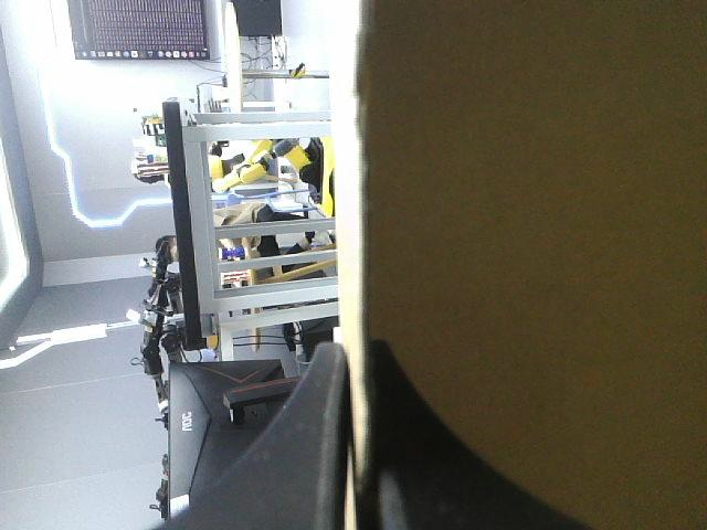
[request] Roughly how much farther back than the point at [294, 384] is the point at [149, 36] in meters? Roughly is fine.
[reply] 3.1
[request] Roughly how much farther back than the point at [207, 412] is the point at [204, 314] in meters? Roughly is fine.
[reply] 0.2
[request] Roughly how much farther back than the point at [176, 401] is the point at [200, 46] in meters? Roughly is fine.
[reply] 3.2
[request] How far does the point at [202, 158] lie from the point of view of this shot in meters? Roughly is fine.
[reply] 1.5
